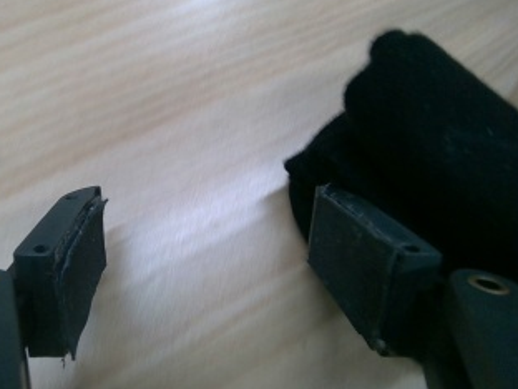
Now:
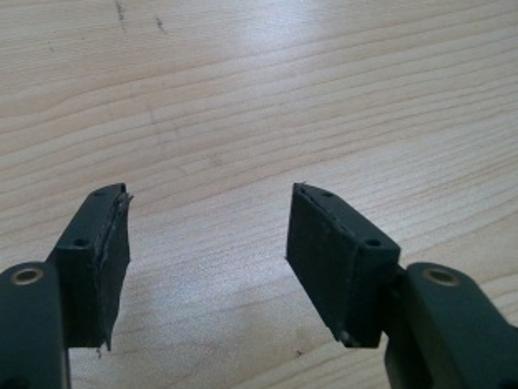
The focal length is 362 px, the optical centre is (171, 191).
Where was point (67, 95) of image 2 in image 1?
out of view
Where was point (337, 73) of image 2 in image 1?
[156, 21]
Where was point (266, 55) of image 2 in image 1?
[69, 10]
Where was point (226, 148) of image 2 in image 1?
[7, 141]
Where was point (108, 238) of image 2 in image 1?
on the gripper
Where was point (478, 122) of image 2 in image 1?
[316, 59]
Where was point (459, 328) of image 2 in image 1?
on the gripper
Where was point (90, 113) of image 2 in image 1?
out of view
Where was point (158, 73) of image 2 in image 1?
out of view
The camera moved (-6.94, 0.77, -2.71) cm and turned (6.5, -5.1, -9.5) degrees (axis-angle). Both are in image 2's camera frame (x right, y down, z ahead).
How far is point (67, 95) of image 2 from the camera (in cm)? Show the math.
In image 1: out of view, so can't triangulate
Depth by eye ≈ 17.8 cm
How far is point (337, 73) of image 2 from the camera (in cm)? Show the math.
In image 1: (156, 21)
Lens distortion: small
Corrected for the turn = (156, 21) rotated by (-6.5, 5.1, 9.5) degrees = (212, 71)
Shift in x = 212 - 337 = -125 px
Pixels from centre = 212 - 171 = 41 px
Depth = (focal length × move right - pixels from centre × move ahead) / shift = (362 × (-6.94) - 41 × (-2.71)) / (-125) = (-2512.28 - (-111.11)) / (-125) = -2401.17 / (-125) = 19.2 cm
